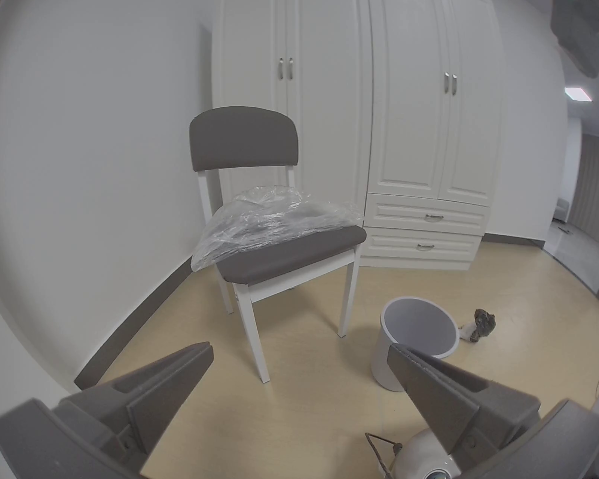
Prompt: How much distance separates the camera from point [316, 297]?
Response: 90.8 cm

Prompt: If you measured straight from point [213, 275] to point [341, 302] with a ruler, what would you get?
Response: 75.1 cm

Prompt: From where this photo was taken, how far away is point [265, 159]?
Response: 65.0 cm

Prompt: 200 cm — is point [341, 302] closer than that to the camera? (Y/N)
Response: Y

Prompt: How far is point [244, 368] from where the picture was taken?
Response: 56.7 cm

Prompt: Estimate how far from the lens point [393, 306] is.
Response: 53.4 cm

